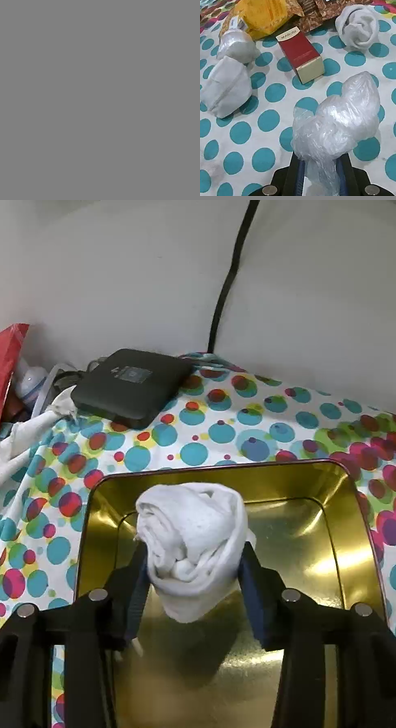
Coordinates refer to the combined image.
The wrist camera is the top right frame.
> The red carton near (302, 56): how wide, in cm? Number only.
2.9
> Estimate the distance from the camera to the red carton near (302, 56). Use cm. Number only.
18.7
